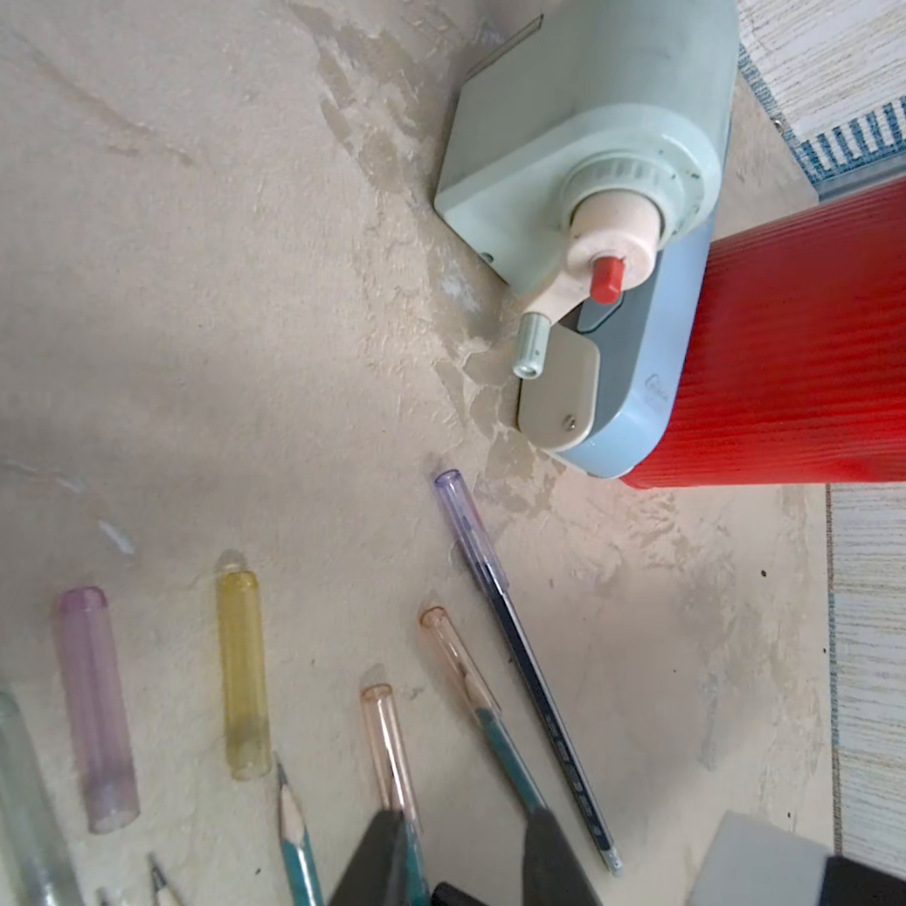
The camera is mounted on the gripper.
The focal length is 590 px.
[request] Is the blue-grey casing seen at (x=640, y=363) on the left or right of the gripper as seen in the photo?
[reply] Right, that's it.
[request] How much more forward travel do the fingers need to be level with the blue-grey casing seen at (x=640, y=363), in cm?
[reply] Still 14.2 cm.
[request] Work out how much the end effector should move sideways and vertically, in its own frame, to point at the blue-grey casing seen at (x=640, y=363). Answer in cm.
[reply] Shift 5.9 cm to the right and 3.8 cm up.
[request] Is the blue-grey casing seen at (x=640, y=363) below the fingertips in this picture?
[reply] No.
